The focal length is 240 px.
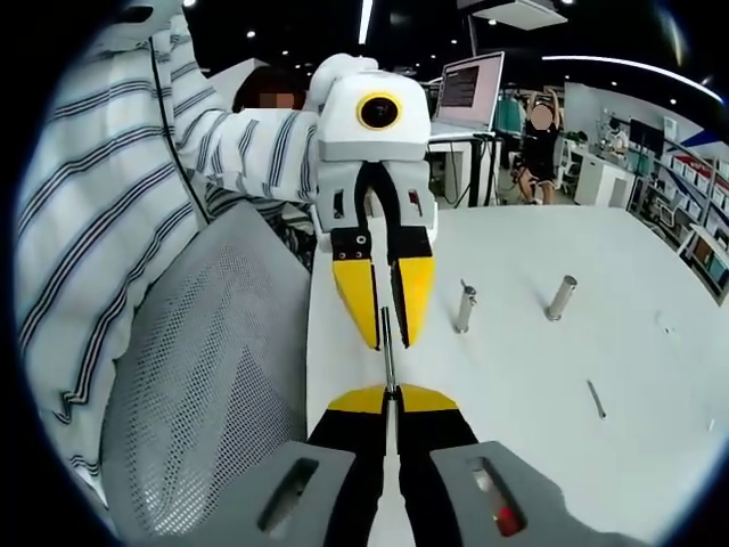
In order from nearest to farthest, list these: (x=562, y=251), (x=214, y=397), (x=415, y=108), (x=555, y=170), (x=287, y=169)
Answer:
(x=415, y=108)
(x=214, y=397)
(x=287, y=169)
(x=562, y=251)
(x=555, y=170)

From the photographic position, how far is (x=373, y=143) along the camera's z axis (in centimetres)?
14.2

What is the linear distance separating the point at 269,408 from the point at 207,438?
83 mm

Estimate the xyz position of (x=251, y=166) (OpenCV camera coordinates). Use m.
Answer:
(-0.143, -0.125, 0.220)

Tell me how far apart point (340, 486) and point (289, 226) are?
0.919 m

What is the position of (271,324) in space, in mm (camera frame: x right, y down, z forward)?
(-134, 54, 275)

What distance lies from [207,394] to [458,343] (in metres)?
0.265

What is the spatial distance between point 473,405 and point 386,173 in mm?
218

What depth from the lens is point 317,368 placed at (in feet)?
0.819

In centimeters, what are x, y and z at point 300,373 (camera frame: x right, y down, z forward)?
(-10.0, 11.6, 27.5)

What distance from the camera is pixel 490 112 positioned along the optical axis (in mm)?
448

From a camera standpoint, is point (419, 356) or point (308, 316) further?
point (308, 316)

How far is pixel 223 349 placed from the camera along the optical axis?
0.656 ft

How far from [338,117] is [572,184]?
12.426 feet

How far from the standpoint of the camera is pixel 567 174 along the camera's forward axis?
2.418 meters

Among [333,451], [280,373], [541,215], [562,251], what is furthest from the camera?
[541,215]

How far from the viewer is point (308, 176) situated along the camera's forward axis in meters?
0.223

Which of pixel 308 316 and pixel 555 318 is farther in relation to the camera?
pixel 308 316

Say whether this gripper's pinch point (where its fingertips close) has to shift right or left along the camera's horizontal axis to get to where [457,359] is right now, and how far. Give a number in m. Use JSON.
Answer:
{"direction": "right", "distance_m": 0.080}

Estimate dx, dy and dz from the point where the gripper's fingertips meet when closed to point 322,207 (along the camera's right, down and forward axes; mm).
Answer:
(-39, -106, 15)

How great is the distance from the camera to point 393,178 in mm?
155

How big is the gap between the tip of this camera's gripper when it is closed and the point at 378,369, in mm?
123

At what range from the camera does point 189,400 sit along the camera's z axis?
13.8 centimetres

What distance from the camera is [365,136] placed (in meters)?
0.136

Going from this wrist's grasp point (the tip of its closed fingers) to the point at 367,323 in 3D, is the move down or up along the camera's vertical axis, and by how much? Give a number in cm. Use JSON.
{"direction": "up", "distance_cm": 4.1}

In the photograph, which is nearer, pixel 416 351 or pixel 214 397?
pixel 214 397

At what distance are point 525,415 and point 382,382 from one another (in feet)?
0.504
